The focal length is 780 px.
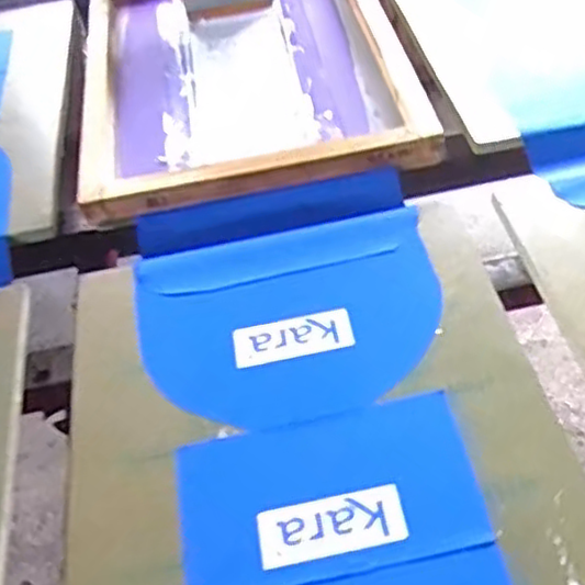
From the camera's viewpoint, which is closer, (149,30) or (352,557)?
(352,557)

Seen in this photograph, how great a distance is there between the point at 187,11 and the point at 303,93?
0.36 metres

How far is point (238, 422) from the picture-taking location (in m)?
0.75

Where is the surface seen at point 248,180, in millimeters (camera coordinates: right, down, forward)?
(-56, -144, 1006)

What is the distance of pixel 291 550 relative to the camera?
65.5 cm

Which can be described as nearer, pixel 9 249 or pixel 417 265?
pixel 417 265

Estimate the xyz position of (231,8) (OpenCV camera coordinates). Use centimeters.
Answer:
(-10.9, -50.3, 137.7)

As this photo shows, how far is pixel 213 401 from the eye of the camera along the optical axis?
768 millimetres

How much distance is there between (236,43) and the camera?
4.289ft

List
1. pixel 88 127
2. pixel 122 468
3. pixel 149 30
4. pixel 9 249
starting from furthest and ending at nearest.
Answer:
pixel 149 30
pixel 88 127
pixel 9 249
pixel 122 468

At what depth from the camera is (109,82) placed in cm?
121.5

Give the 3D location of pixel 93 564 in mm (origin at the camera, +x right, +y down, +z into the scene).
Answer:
(-169, 232, 679)

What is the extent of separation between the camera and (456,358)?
76.4 centimetres

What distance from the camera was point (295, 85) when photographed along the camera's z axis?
117.0 cm

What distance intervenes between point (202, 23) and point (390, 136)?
52.3 centimetres

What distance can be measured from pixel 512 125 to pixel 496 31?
11.70 inches

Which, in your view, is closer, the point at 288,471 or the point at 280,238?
the point at 288,471

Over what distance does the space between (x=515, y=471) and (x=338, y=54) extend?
779 millimetres

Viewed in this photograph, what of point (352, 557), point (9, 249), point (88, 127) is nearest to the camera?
point (352, 557)

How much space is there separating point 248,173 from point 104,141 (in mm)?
243

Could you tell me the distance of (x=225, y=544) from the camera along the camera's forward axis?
665 millimetres

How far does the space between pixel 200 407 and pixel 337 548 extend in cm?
19.6

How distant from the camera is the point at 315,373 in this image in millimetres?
782
